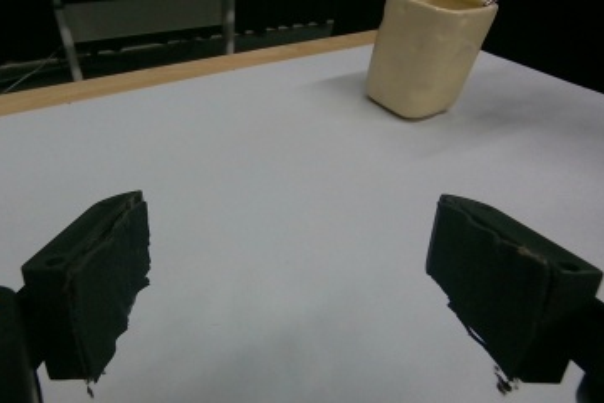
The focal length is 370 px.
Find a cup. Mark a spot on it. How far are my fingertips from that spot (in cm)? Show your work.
Where the fingertips would meet: pixel (286, 225), depth ≈ 11.4 cm
Cup: pixel (432, 36), depth ≈ 33.1 cm
Forward = object depth - fingertip depth = 33.1 - 11.4 = 21.7 cm
Right of the fingertips ≈ 15.2 cm
Down from the fingertips ≈ -15.9 cm
Straight-line distance = √(forward² + right² + down²) = √(21.7² + 15.2² + (-15.9)²) = 30.9 cm
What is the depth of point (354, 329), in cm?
20.6
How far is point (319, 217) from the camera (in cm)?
27.2
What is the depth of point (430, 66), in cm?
34.7
